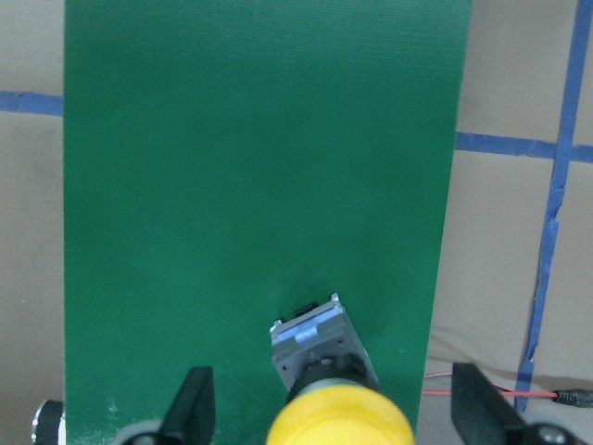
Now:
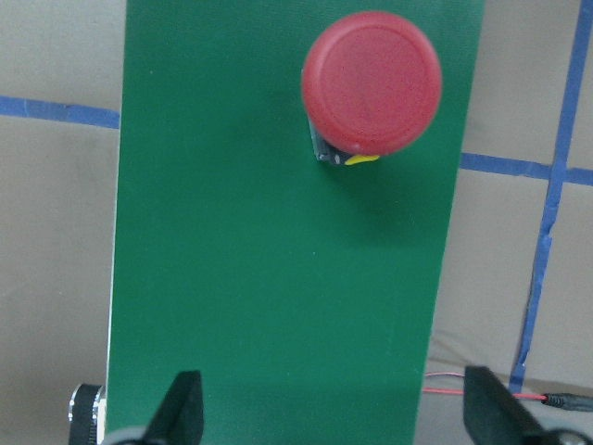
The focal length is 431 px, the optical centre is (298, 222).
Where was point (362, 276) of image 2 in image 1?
[350, 272]
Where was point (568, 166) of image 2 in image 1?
[574, 143]
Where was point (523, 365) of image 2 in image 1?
[530, 361]
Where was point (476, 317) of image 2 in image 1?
[479, 311]
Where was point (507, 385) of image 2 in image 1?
[513, 382]
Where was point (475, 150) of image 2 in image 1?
[473, 129]
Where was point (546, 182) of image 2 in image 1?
[551, 161]
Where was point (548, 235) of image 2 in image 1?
[555, 220]
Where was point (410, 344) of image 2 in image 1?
[406, 346]
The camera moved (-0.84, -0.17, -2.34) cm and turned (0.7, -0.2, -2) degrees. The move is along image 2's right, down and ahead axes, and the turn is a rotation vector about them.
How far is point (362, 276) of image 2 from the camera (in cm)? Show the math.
Same point in image 1: (350, 272)
Lens distortion: small
Without the rotation = (350, 272) rotated by (-0.7, 0.2, 2) degrees = (350, 279)
Parallax in x = 350 − 362 = -12 px
Pixels from centre = 350 − 298 = 52 px
Depth = (focal length × move right − pixels from centre × move ahead) / parallax = (431 × (-0.84) − 52 × (-2.34)) / (-12) = (-362.04 − (-121.68)) / (-12) = -240.36 / (-12) = 20.0 cm
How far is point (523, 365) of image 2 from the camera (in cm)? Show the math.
Same point in image 1: (530, 361)
Lens distortion: small
Without the rotation = (530, 361) rotated by (-0.7, 0.2, 2) degrees = (528, 375)
Parallax in y = 375 − 365 = 10 px
Pixels from centre = 375 − 222 = 153 px
Depth = (focal length × move down − pixels from centre × move ahead) / parallax = (431 × (-0.17) − 153 × (-2.34)) / 10 = (-73.27 − (-358.02)) / 10 = 284.75 / 10 = 28.5 cm
